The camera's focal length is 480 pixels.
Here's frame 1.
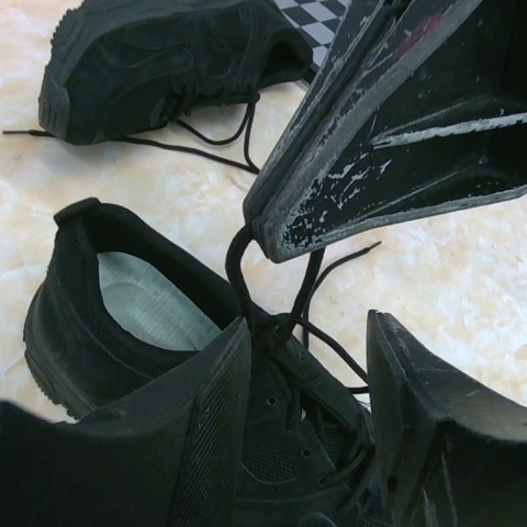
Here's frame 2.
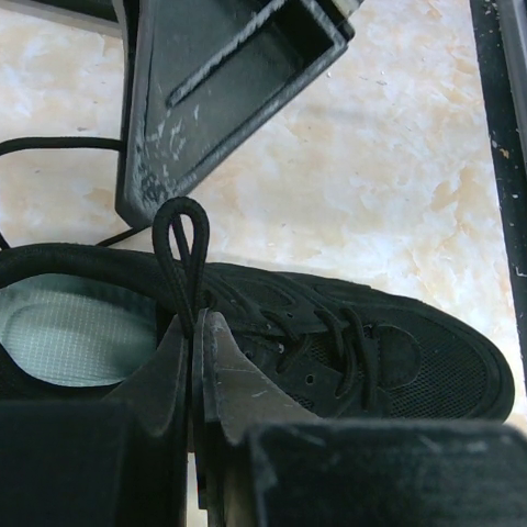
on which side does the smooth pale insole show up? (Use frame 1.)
Left
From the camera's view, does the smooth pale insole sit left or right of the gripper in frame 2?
Left
